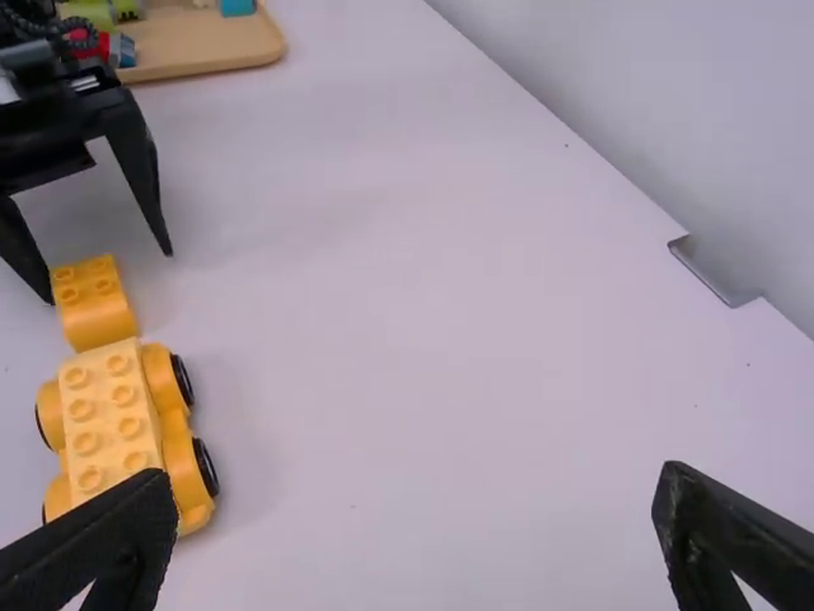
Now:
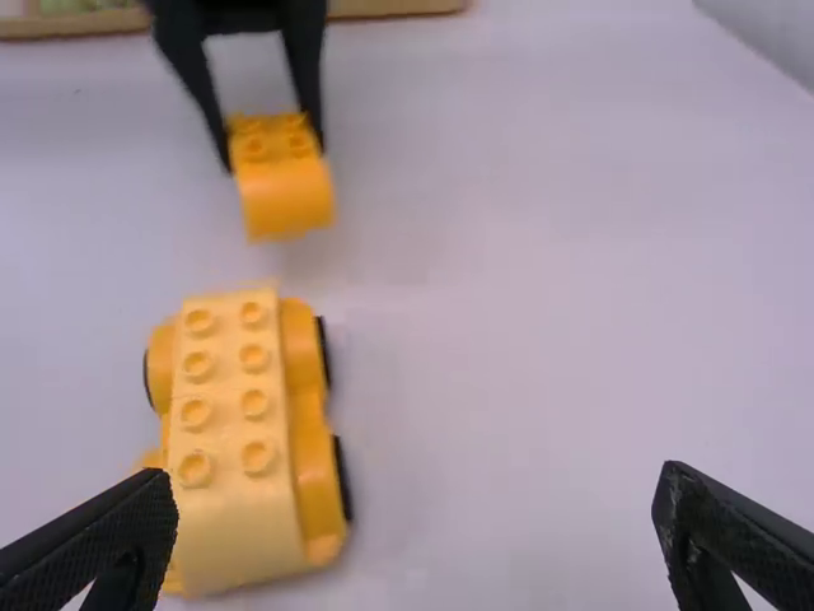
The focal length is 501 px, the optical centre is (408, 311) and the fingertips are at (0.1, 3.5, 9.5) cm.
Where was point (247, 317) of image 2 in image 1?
[113, 367]
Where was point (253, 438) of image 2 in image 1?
[131, 451]
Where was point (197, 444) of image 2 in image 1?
[90, 463]
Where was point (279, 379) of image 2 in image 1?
[146, 407]
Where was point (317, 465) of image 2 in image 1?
[183, 459]
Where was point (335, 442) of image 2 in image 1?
[196, 442]
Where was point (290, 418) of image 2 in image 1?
[159, 431]
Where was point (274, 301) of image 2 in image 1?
[133, 350]
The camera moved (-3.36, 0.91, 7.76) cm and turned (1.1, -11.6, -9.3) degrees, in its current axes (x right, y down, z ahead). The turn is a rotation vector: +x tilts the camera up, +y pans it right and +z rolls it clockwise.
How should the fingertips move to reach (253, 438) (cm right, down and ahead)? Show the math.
Match in image 1: (131, 451)
Lens distortion: small
Without the rotation = (131, 451) rotated by (-1.1, 11.6, 9.3) degrees = (233, 414)
Parallax in y = 414 - 438 = -24 px
Pixels from centre = 414 - 311 = 103 px
Depth = (focal length * move down - pixels from centre * move ahead) / parallax = (501 * 0.91 - 103 * 7.76) / (-24) = (455.91 - 799.28) / (-24) = -343.37 / (-24) = 14.3 cm
Right of the camera = (x - centre x) * depth / focal length = (253 - 408) * 14.3 / 501 = -4.4 cm
Down from the camera = (y - centre y) * depth / focal length = (438 - 311) * 14.3 / 501 = 3.6 cm
From the fingertips = (right, down, depth) - fingertips = (-4.4, 3.6, 14.3) - (0.1, 3.5, 9.5) = (-4.5, 0.1, 4.8) cm
Between the fingers? no
